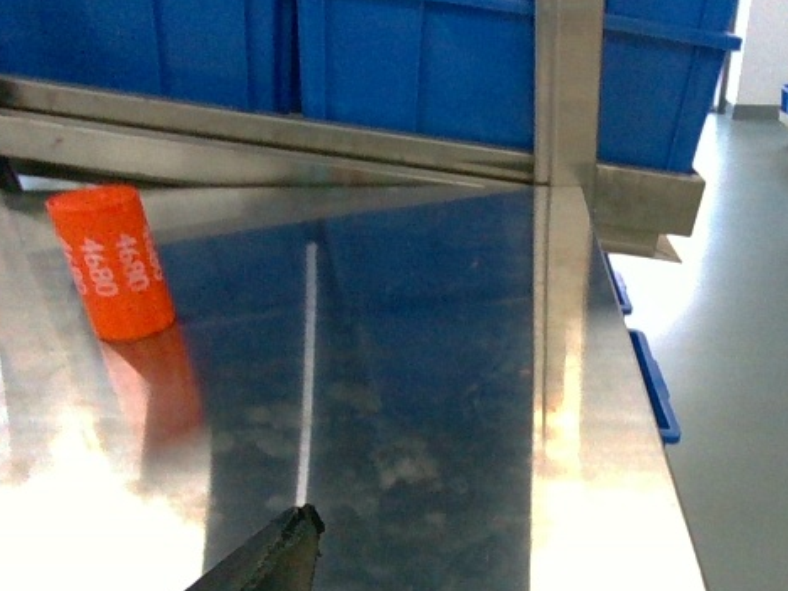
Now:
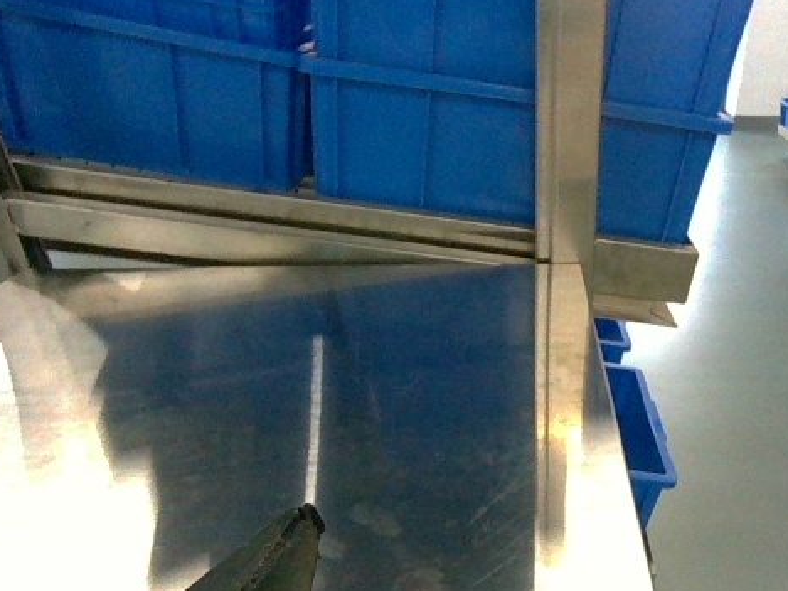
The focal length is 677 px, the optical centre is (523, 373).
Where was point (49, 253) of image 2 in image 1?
[18, 173]
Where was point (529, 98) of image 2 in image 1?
[528, 9]
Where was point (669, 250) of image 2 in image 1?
[674, 178]
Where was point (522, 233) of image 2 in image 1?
[520, 157]
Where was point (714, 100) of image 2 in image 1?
[722, 14]
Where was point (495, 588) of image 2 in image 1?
[487, 456]
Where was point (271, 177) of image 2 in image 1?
[256, 99]
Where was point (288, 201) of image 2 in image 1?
[274, 121]
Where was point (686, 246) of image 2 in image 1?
[691, 175]
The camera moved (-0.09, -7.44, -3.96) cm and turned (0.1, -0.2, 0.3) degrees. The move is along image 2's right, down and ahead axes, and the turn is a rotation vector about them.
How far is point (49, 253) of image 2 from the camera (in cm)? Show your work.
In image 1: (18, 173)
Lens distortion: small
Corrected for the turn = (18, 173) rotated by (-0.1, 0.2, -0.3) degrees = (21, 177)
Parallax in y = 177 - 253 = -76 px
Pixels from centre = 177 - 373 = -196 px
Depth = (focal length * move down - pixels from centre * move ahead) / parallax = (677 * (-7.44) - (-196) * (-3.96)) / (-76) = (-5036.88 - 776.16) / (-76) = -5813.04 / (-76) = 76.5 cm
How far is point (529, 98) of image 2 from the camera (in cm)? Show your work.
In image 1: (528, 9)
Lens distortion: small
Corrected for the turn = (528, 9) rotated by (-0.1, 0.2, -0.3) degrees = (528, 10)
Parallax in y = 10 - 98 = -88 px
Pixels from centre = 10 - 373 = -363 px
Depth = (focal length * move down - pixels from centre * move ahead) / parallax = (677 * (-7.44) - (-363) * (-3.96)) / (-88) = (-5036.88 - 1437.48) / (-88) = -6474.36 / (-88) = 73.6 cm
